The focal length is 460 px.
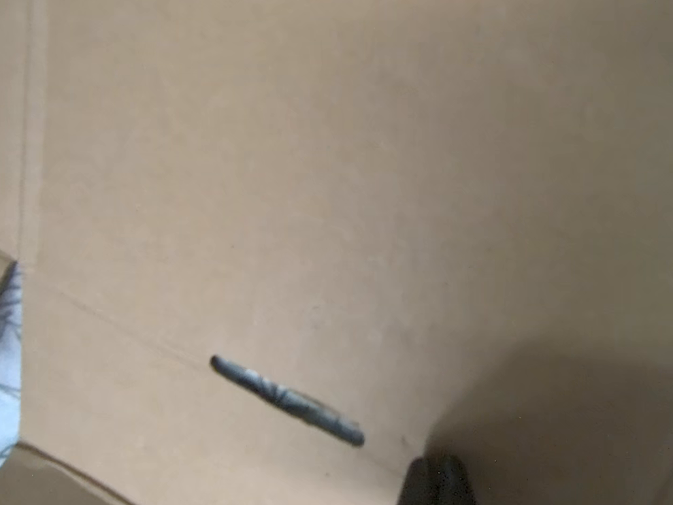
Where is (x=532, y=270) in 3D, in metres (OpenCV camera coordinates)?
(0.035, 0.003, 0.077)

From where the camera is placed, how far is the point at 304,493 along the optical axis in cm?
11.6

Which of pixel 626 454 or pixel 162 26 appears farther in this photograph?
pixel 162 26

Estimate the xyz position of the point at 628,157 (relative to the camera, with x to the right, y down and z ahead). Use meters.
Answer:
(0.047, -0.014, 0.065)

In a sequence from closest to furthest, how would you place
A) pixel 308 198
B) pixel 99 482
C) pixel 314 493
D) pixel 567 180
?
pixel 567 180
pixel 308 198
pixel 314 493
pixel 99 482

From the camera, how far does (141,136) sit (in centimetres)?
10.9

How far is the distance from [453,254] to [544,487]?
0.048 metres

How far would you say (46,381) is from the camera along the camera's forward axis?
0.147 meters

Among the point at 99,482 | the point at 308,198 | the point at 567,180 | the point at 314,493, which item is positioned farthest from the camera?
the point at 99,482

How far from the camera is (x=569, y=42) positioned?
0.065 meters

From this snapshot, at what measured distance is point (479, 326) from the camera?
3.33 inches

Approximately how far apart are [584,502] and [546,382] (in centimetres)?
2.5

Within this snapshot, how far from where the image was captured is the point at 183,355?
0.398ft

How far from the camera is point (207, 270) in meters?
0.111

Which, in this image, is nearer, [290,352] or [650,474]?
[650,474]

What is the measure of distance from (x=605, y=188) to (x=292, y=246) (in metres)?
0.062

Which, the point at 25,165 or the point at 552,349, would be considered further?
the point at 25,165

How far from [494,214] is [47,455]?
0.146 m

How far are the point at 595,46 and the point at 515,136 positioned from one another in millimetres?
18

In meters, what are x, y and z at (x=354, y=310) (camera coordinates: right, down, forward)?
(0.004, 0.011, 0.096)

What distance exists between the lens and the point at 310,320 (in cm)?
10.2

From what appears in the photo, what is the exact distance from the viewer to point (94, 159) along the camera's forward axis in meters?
0.117

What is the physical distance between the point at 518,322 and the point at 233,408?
0.071 m
